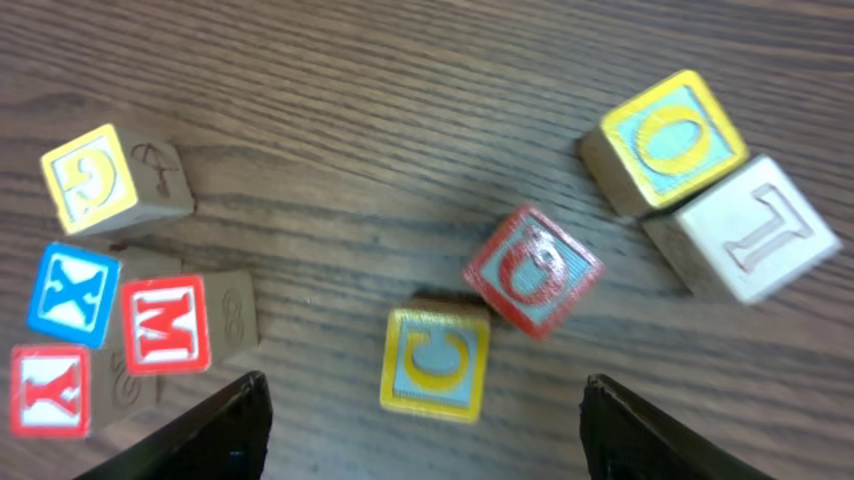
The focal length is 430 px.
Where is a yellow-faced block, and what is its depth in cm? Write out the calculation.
Location: (114, 172)
Endpoints: (102, 125), (127, 225)
Span in pixels = sqrt((127 - 102)^2 + (225 - 125)^2) = 103 px
Real span ≈ 3.4 cm
Distance from the camera = focal length * real span / span in pixels = 430 * 3.4 / 103 = 14.2 cm
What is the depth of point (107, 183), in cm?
14.1
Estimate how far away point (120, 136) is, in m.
0.14
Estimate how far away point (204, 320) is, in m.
0.14
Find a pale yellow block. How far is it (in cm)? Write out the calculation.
Location: (749, 235)
Endpoints: (712, 188), (776, 288)
Span in pixels = sqrt((776 - 712)^2 + (288 - 188)^2) = 119 px
Real span ≈ 3.1 cm
Distance from the camera = focal length * real span / span in pixels = 430 * 3.1 / 119 = 11.2 cm
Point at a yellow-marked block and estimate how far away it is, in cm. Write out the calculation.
Location: (662, 147)
Endpoints: (632, 99), (689, 194)
Span in pixels = sqrt((689 - 632)^2 + (194 - 99)^2) = 111 px
Real span ≈ 3.0 cm
Distance from the camera = focal length * real span / span in pixels = 430 * 3.0 / 111 = 11.6 cm
